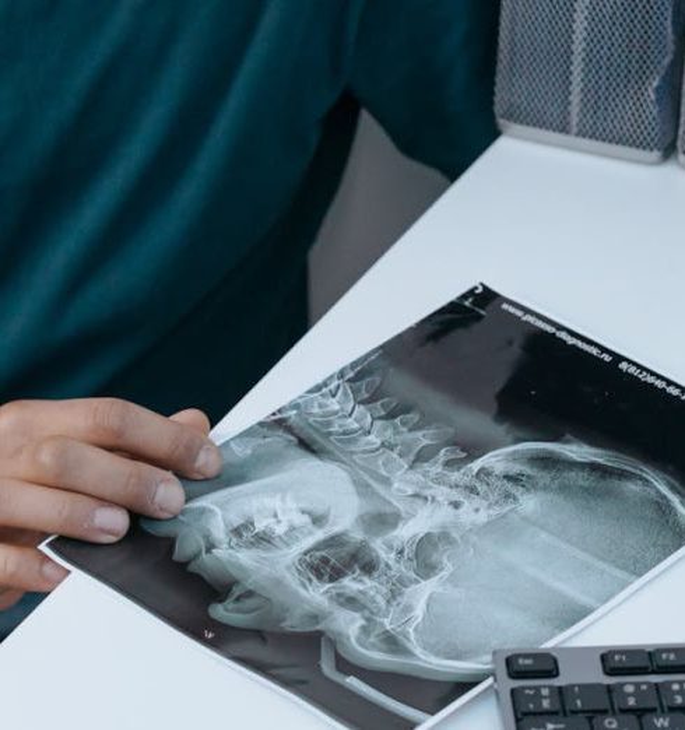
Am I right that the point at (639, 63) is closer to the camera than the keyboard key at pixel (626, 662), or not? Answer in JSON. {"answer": false}
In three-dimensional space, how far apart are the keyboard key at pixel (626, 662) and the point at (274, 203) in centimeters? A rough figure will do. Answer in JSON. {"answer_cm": 38}
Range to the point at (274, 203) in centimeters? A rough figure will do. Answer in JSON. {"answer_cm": 98}
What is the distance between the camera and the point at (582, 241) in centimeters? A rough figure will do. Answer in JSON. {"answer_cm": 86}
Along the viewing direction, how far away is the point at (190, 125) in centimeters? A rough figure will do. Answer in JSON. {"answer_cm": 91}
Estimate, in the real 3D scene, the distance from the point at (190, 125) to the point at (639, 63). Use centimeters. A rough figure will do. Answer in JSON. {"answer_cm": 20}
